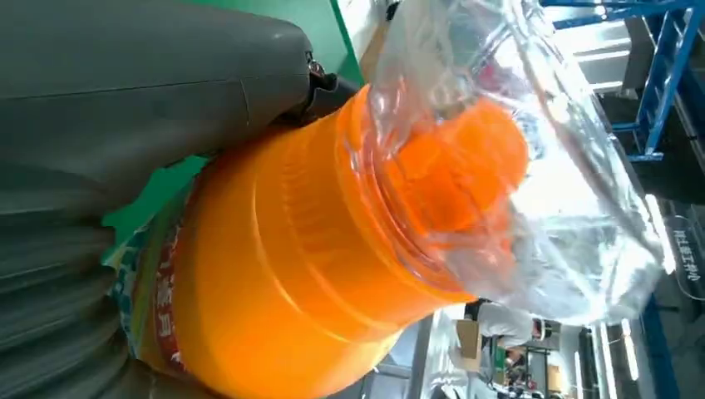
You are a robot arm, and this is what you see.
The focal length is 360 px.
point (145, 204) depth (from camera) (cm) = 30.3
